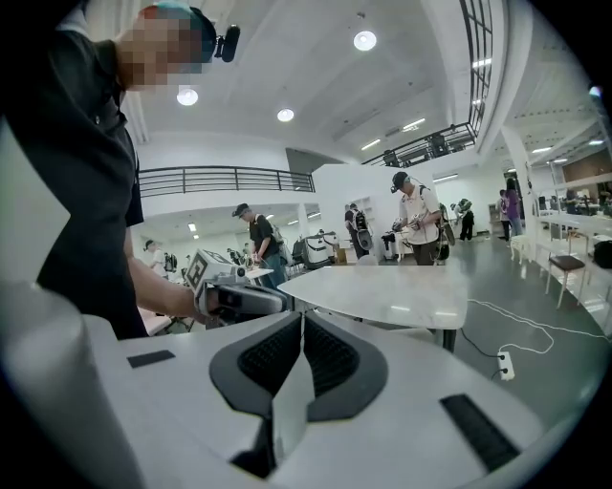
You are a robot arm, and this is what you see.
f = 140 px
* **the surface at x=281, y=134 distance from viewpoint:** 5.0 m
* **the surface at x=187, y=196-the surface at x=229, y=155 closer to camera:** the surface at x=187, y=196
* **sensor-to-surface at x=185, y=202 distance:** 3.0 m
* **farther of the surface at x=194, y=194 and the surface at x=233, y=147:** the surface at x=233, y=147
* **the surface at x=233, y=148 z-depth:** 4.0 m
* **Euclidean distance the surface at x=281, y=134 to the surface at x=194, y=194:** 4.2 m
